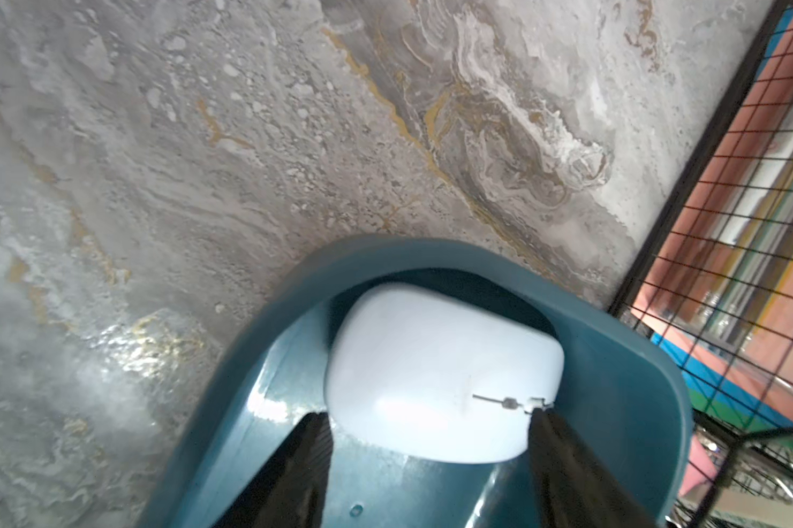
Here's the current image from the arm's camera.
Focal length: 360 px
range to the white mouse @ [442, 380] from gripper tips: 4.0 cm
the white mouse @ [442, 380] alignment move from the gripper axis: right by 0.5 cm; down by 2.3 cm
